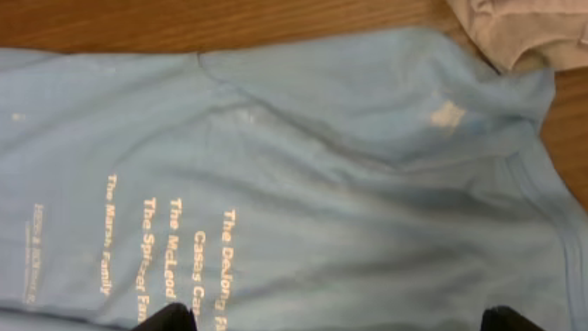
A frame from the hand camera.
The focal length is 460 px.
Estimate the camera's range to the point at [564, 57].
The depth is 9.1 inches.
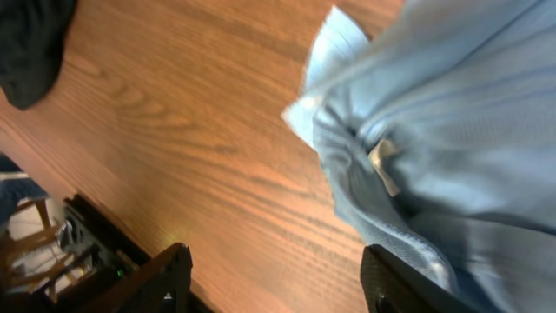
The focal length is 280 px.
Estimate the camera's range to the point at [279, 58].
The depth is 7.6 inches.
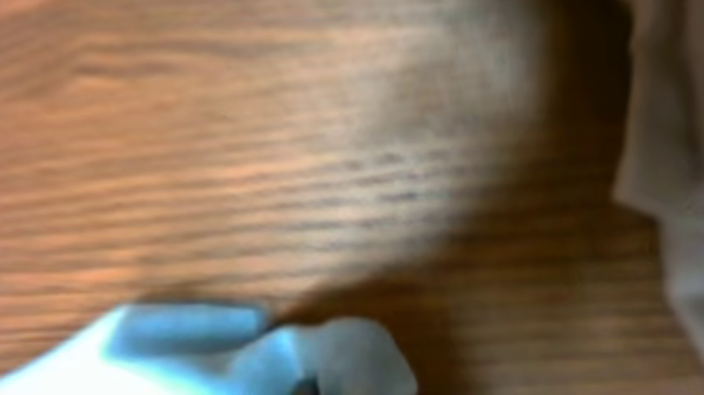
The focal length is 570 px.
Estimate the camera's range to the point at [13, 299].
The depth is 5.7 inches.
